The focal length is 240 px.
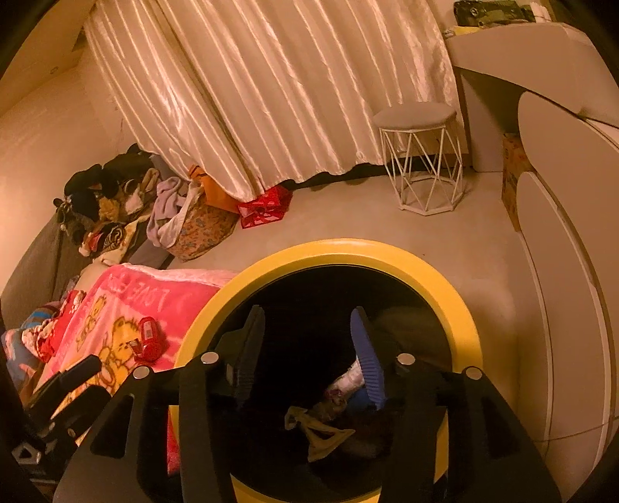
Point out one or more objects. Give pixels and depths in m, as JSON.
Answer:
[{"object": "yellow-rimmed bin", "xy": [457, 306], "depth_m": 0.150}]

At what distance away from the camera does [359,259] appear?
23.4cm

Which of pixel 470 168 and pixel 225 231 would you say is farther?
pixel 225 231

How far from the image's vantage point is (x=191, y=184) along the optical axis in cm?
139.2

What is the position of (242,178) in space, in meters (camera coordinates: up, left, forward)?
(0.468, 0.404, 1.380)

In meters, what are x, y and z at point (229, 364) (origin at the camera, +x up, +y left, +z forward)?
(-0.039, 0.028, 0.075)

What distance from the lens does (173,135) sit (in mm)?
1354

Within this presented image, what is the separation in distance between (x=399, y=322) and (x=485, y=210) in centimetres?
95.6

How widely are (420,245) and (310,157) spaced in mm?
795

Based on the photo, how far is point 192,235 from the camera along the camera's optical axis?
1.40 metres

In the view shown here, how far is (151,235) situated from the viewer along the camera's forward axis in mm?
1359

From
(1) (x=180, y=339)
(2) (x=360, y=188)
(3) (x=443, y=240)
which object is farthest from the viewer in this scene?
(2) (x=360, y=188)

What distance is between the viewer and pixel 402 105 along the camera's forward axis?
2.827 ft

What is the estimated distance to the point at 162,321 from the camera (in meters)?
0.32

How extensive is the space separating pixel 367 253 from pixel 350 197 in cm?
112.7

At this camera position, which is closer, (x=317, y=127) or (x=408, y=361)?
(x=408, y=361)

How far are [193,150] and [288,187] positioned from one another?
0.70 meters

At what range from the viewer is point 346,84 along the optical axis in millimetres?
911
